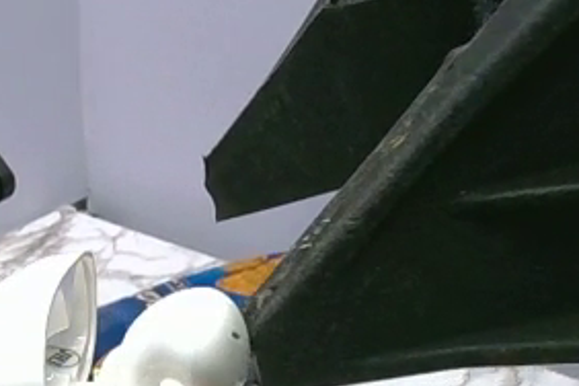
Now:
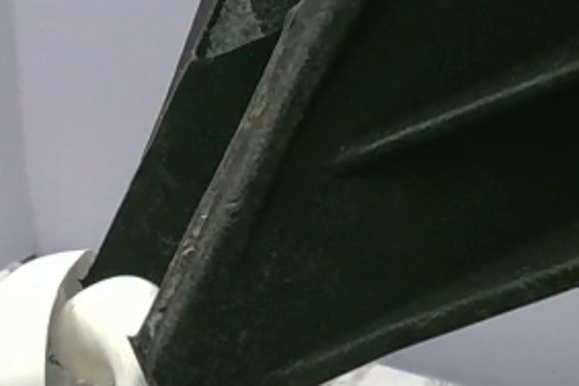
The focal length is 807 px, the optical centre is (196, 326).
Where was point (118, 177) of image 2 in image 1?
[175, 123]
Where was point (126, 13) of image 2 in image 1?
out of view
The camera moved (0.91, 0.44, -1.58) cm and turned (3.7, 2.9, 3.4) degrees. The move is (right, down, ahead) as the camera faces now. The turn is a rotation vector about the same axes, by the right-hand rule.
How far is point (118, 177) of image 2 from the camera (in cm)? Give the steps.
In image 1: (175, 123)
Lens distortion: small
Corrected for the turn = (175, 123) rotated by (-3.7, -2.9, -3.4) degrees = (124, 180)
Disparity in x = 124 - 118 = 6 px, too small to triangulate
Depth ≈ 91.4 cm
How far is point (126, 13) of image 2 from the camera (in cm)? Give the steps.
In image 1: out of view, so can't triangulate
Depth ≈ 81.9 cm
